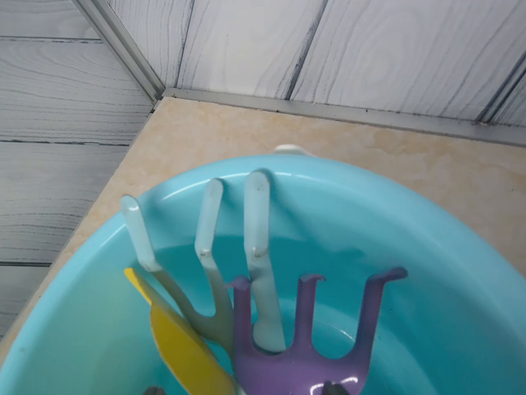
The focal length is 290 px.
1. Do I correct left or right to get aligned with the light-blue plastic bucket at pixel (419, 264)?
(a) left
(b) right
(b) right
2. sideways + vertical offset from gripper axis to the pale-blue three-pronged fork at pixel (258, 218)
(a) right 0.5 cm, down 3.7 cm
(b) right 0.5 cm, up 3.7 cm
(b) right 0.5 cm, up 3.7 cm
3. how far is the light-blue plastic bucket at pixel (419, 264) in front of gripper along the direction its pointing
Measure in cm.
2.8 cm.
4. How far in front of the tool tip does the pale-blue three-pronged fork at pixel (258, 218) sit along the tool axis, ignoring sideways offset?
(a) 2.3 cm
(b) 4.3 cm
(b) 4.3 cm
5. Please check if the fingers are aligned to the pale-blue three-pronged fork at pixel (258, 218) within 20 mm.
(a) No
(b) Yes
(a) No
